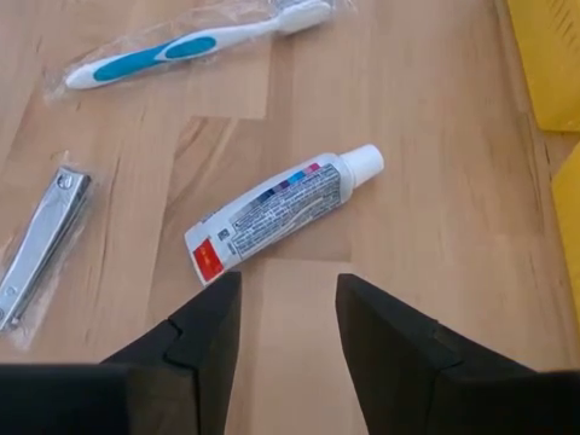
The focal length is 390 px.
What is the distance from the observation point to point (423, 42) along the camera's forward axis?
0.793 feet

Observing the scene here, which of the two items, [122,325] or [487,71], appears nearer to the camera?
[122,325]

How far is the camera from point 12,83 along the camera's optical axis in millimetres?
221

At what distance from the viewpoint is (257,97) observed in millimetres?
222

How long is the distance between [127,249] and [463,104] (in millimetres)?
195

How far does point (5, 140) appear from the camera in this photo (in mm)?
206

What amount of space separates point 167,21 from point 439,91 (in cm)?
17.1

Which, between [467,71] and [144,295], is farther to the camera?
[467,71]

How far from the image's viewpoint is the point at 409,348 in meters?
0.068

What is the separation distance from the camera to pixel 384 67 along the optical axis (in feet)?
0.765

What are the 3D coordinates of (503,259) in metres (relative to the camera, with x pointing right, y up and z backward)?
(0.099, -0.020, -0.190)

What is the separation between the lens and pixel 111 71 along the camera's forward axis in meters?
0.218

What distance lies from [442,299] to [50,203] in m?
0.188

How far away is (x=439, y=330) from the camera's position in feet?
0.243

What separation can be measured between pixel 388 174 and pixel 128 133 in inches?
5.55

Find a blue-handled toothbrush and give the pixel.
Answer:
[184,48]

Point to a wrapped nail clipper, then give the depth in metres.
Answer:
(35, 247), 0.172 metres

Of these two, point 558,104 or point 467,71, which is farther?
point 467,71

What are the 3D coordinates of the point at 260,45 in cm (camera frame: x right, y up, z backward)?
(-1.8, 10.4, -23.7)
